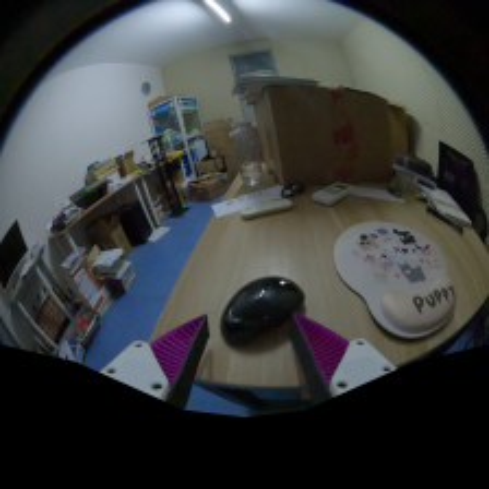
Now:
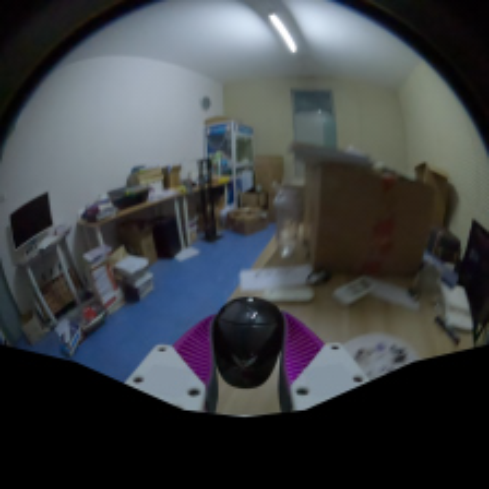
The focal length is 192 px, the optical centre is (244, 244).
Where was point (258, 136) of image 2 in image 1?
[203, 105]
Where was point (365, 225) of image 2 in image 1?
[325, 133]
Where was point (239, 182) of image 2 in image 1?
[193, 152]
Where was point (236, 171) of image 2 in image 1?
[188, 142]
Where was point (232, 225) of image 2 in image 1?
[196, 195]
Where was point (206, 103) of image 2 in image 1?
[146, 88]
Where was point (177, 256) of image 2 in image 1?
[150, 238]
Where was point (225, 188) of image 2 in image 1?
[181, 162]
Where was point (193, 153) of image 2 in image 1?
[142, 137]
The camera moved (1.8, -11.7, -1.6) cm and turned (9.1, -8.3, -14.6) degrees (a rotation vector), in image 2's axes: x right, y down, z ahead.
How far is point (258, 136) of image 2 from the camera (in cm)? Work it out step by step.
Match in image 1: (203, 105)
Lens distortion: too large to triangulate
Depth: about 360.5 cm
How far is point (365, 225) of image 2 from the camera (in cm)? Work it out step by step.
Match in image 1: (325, 133)
Lens distortion: too large to triangulate
Depth: about 44.4 cm
